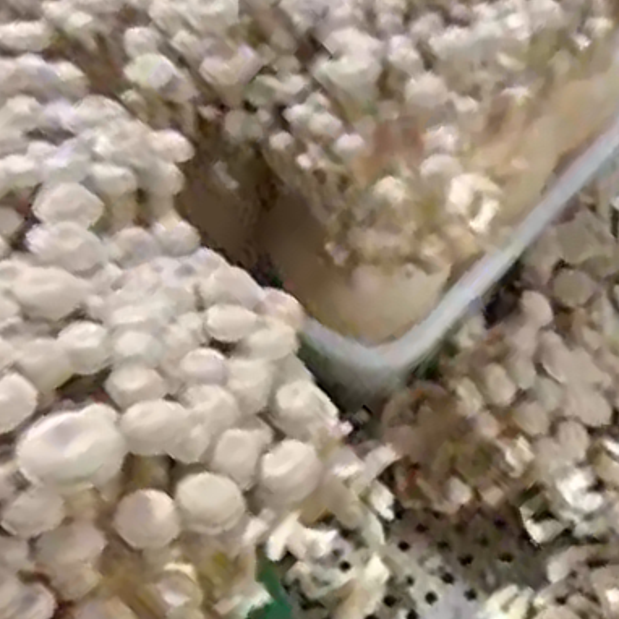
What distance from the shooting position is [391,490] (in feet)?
2.651

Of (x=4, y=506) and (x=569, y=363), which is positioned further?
(x=569, y=363)

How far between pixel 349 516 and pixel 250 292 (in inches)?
10.53

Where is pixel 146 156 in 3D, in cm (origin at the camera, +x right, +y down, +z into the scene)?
(-9.2, -8.7, 63.5)

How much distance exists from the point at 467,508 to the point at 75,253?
36.3 cm

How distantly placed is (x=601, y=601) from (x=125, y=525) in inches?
15.04

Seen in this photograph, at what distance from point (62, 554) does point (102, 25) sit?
43.6 centimetres

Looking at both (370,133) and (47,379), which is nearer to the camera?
(47,379)

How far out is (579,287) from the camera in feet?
2.900

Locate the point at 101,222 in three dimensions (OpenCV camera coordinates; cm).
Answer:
(-11.2, -4.7, 60.9)

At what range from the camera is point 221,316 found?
0.540 m

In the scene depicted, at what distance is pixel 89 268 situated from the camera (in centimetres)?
56.1

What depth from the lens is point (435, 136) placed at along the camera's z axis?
0.663 m

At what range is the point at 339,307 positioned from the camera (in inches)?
32.90

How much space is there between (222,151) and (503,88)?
19.8 centimetres

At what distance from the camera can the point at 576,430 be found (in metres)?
0.763

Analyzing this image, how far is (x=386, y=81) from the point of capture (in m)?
0.696

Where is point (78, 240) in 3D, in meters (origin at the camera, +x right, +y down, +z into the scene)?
(-0.114, -0.034, 0.555)

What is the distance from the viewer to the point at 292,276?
821 mm

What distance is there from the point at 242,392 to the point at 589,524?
14.21 inches
